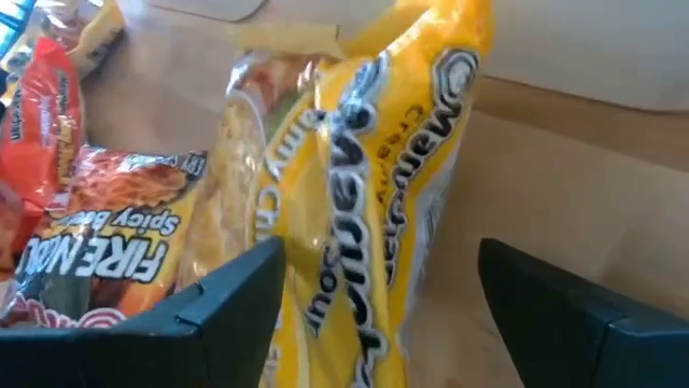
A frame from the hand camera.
* **gap fingertips the yellow crinkly noodle packet at (366, 194):** 34 millimetres
